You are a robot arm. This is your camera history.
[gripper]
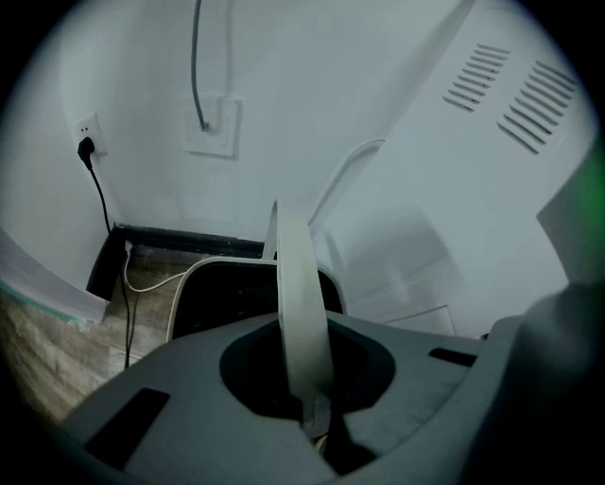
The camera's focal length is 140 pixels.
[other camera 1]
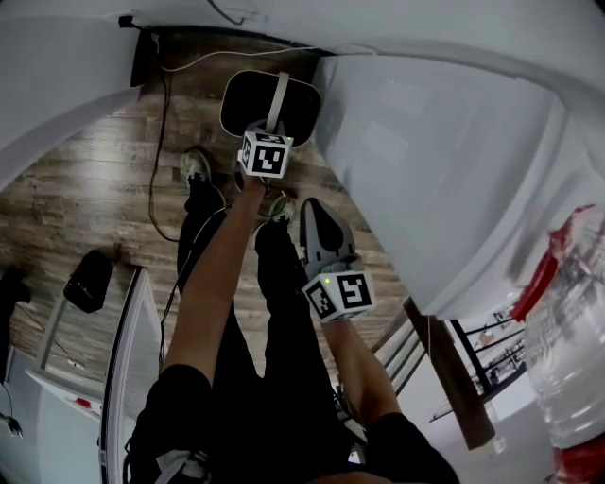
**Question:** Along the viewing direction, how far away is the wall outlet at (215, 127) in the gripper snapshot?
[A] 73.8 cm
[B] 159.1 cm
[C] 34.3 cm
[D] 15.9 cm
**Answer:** [D]

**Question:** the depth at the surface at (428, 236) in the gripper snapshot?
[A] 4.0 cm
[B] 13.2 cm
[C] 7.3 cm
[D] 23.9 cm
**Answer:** [B]

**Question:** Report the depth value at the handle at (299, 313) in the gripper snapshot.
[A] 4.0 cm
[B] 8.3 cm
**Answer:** [B]

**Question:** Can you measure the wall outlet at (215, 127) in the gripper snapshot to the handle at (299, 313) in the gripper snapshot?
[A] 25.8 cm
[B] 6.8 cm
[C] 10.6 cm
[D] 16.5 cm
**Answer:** [A]

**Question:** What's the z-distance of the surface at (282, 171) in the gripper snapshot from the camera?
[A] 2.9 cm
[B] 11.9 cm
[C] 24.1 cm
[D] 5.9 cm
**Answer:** [C]

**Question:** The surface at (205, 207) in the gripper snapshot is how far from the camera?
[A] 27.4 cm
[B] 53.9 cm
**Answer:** [A]

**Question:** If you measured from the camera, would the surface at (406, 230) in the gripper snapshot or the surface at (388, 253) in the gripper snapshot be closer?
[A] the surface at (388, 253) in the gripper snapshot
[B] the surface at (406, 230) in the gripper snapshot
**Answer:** [B]

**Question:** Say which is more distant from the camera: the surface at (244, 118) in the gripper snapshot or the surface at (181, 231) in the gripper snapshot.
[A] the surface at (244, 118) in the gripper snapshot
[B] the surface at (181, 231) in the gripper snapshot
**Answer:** [B]

